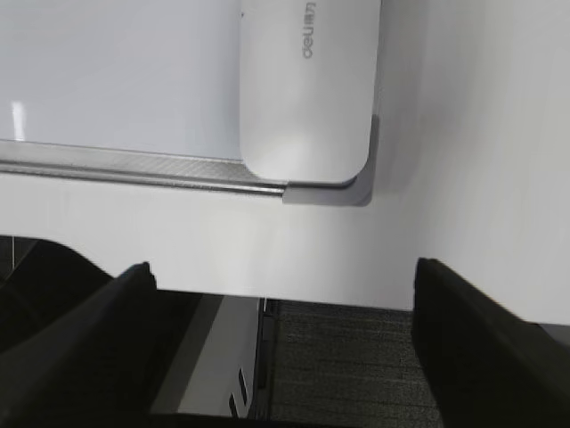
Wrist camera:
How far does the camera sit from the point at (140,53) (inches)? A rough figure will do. It's 9 in away.
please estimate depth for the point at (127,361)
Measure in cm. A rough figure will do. Roughly 10 cm from the viewpoint.
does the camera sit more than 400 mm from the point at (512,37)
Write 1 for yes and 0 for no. 0
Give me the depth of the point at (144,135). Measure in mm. The depth is 237 mm.
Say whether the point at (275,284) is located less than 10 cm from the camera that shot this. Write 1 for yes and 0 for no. 0
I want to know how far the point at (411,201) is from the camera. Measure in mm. The point at (411,201) sits about 240 mm away.
